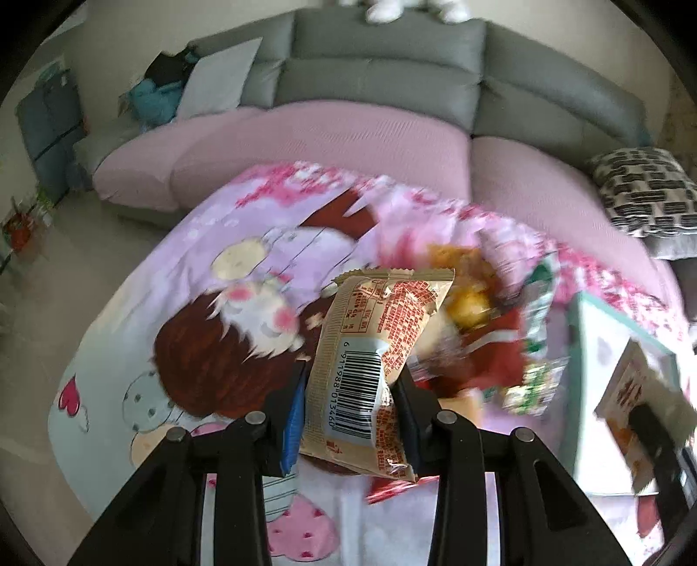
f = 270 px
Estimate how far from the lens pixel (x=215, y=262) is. Somewhere near 11.0 inches.
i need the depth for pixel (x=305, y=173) Looks like 16.1 inches.
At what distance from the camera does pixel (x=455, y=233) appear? It's 12.7 inches away.
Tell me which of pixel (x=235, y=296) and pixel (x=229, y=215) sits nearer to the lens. Pixel (x=235, y=296) is closer.
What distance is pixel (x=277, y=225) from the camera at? Around 12.4 inches.
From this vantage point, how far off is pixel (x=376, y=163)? That's 18.3 inches.
